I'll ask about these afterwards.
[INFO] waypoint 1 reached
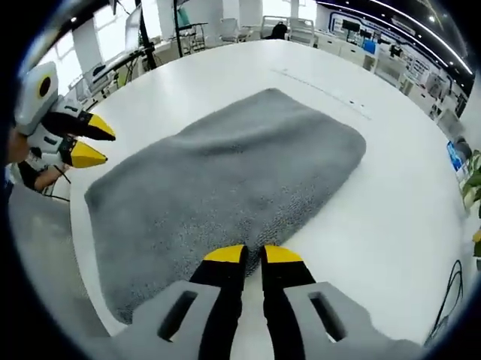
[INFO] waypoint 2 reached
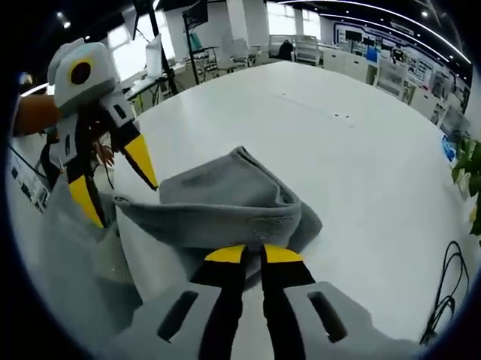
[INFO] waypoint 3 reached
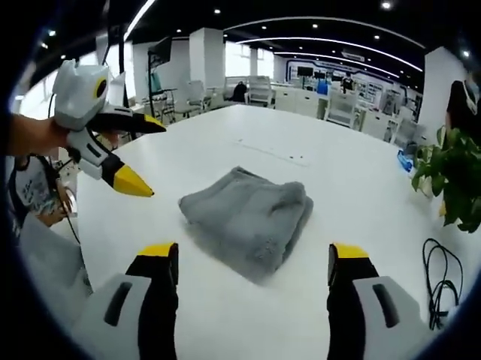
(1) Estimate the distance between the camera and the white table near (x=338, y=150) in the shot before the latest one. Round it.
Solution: about 29 cm
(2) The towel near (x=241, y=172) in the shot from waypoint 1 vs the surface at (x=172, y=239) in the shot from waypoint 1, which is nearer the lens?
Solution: the surface at (x=172, y=239) in the shot from waypoint 1
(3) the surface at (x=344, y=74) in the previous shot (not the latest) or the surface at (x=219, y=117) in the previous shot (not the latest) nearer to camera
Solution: the surface at (x=219, y=117) in the previous shot (not the latest)
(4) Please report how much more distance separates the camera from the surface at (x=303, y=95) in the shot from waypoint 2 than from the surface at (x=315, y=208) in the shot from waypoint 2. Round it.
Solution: about 26 cm
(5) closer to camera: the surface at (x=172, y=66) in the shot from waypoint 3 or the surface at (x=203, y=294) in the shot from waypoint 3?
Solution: the surface at (x=203, y=294) in the shot from waypoint 3
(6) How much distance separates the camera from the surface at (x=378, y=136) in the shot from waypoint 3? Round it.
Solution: about 182 cm
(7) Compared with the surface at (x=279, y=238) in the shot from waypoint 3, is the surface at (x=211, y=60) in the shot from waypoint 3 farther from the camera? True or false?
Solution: true
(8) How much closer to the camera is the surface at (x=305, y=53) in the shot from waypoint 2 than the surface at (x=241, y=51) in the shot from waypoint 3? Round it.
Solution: 274 cm
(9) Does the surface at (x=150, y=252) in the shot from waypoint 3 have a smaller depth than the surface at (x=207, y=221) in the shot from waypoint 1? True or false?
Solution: true
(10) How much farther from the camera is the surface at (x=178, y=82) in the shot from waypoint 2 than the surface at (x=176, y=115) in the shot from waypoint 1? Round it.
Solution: 163 cm
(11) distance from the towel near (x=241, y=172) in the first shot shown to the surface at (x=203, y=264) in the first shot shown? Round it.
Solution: about 10 cm
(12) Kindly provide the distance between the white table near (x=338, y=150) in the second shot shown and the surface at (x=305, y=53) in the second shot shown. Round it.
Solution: about 282 cm
